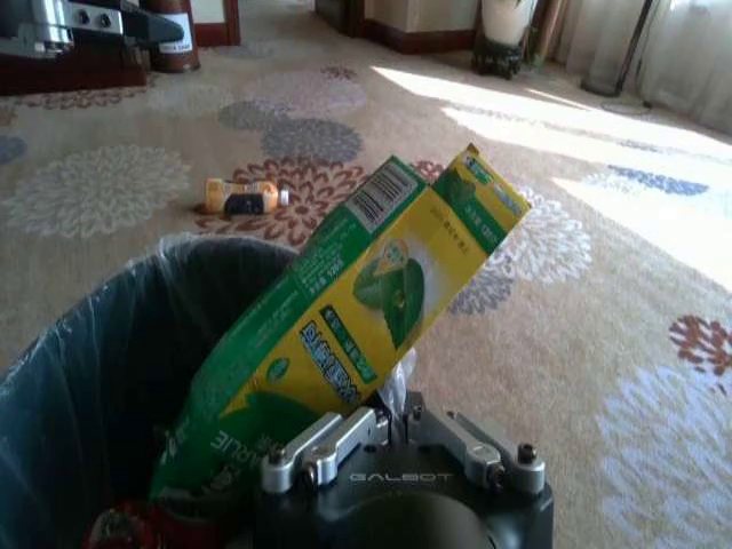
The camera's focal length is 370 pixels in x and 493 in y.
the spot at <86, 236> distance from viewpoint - 88.7 cm.
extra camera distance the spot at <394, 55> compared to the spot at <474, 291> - 142.1 cm.
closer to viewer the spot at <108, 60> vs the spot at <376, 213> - The spot at <376, 213>.
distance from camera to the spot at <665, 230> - 110.4 cm.
